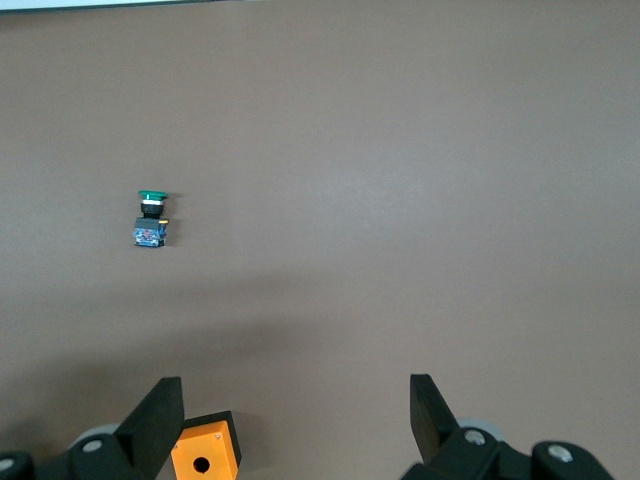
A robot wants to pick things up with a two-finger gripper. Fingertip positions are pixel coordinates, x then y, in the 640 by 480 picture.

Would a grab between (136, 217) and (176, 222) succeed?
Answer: Yes

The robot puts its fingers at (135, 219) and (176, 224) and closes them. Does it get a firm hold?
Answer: Yes

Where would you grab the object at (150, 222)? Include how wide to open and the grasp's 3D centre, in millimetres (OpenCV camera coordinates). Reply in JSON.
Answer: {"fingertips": [[152, 250], [158, 188]], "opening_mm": 90, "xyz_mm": [-239, -32, 555]}

